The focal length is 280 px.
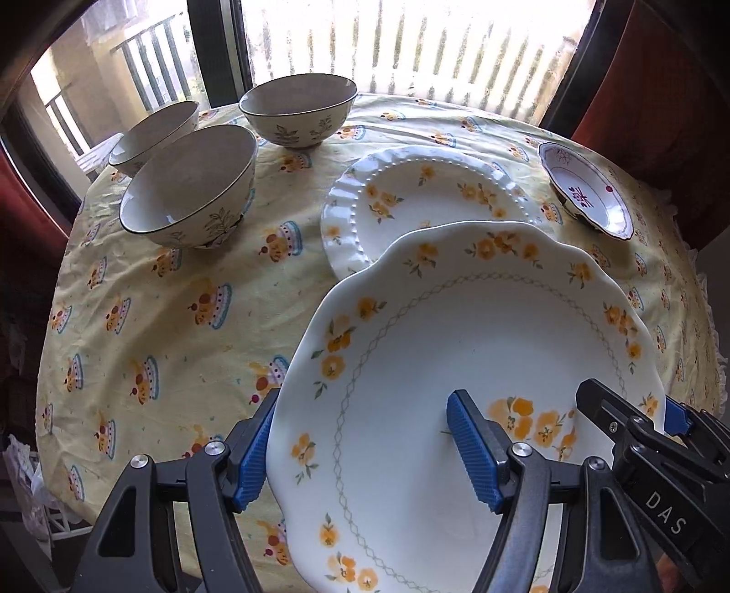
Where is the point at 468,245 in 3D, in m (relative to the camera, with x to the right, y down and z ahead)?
(0.048, -0.035, 0.124)

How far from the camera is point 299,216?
224 millimetres

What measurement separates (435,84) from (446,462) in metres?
2.203

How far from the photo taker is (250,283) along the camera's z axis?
0.202m

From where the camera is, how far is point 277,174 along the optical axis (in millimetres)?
250

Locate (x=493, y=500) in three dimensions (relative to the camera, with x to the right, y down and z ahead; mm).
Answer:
(36, 52, 62)

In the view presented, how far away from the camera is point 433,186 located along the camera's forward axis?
0.238 m

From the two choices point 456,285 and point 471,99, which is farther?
point 471,99

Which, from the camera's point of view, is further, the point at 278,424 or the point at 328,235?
the point at 328,235

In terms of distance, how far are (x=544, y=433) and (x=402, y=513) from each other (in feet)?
0.278

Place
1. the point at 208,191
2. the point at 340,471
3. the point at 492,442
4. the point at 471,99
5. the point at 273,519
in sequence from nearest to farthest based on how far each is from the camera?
the point at 492,442 < the point at 340,471 < the point at 273,519 < the point at 208,191 < the point at 471,99

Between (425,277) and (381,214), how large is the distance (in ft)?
0.394

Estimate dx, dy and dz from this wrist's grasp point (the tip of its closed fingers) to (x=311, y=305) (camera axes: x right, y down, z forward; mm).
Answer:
(-40, -44, 69)

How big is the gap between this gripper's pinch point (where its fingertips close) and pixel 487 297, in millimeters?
76

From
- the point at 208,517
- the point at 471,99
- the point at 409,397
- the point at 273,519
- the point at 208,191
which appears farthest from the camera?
the point at 471,99

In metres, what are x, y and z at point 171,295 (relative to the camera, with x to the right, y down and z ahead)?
(-0.165, -0.019, 0.194)

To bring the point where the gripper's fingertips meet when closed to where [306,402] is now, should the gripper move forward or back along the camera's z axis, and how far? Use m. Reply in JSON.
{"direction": "back", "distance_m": 0.034}

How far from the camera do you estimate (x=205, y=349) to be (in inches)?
7.21

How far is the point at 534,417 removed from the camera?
0.399ft

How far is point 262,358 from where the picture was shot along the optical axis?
0.185m

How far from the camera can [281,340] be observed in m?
0.190

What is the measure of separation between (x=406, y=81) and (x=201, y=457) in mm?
2185

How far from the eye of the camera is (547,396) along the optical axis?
0.409 feet

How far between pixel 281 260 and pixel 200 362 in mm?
100

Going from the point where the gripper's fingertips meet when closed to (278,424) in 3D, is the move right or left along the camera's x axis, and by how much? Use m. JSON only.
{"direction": "left", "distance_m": 0.030}

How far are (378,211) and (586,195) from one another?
0.329 meters

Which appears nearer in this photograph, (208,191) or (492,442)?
(492,442)
